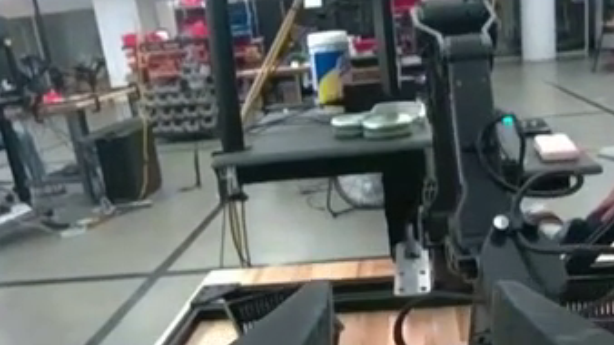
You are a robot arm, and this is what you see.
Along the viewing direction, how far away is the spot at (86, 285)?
280 centimeters.
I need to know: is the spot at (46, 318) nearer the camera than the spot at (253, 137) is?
No.
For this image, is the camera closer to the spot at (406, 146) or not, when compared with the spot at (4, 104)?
Yes.
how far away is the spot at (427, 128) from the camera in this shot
106 centimeters.
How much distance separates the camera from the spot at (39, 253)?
333 centimeters.
